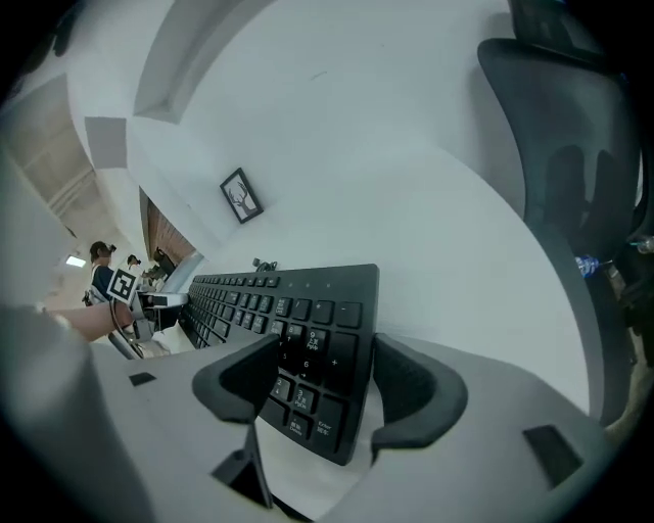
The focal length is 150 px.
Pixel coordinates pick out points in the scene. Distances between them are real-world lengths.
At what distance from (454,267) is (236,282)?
0.708 ft

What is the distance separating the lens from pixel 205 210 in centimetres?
53.7

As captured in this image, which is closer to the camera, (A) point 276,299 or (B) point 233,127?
(A) point 276,299

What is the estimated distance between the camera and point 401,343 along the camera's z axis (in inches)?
3.01

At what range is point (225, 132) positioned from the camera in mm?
402

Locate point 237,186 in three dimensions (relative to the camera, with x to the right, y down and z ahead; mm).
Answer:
(-365, -299, 555)

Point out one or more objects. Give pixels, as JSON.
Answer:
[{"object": "black office chair", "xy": [557, 152]}]

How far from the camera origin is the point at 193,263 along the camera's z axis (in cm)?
86.4

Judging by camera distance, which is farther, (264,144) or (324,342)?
(264,144)

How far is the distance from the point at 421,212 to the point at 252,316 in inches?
8.86

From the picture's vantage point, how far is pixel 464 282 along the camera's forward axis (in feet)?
0.330

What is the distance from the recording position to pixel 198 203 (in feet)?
1.672

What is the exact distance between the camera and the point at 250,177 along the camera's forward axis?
52.8 cm

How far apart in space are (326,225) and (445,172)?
23.9 centimetres

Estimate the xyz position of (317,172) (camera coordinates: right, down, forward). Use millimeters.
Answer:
(-27, -277, 455)

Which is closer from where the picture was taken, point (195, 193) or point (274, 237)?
point (274, 237)

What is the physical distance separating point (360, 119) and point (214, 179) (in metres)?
0.638

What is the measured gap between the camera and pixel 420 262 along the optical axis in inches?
5.36
